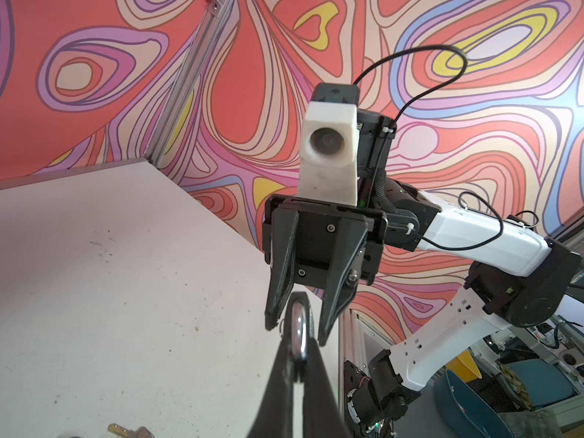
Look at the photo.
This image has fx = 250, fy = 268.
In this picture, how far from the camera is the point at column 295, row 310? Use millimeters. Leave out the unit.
103
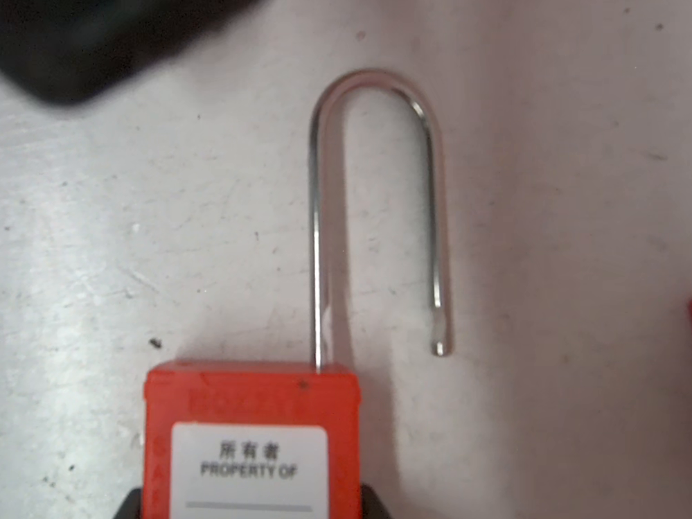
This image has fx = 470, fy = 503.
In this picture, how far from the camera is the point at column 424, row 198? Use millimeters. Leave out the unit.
109
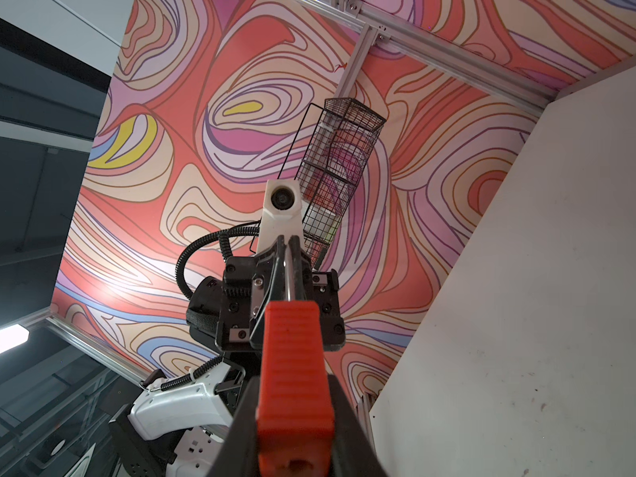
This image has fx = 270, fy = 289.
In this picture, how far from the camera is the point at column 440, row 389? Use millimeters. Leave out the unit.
462
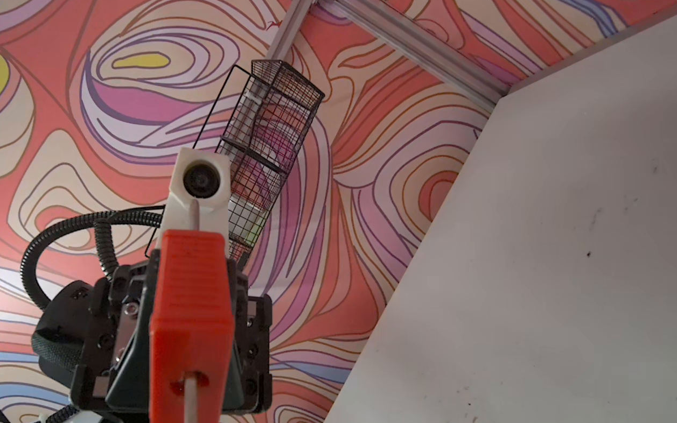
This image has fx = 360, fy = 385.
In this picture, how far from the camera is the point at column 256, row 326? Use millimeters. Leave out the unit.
206
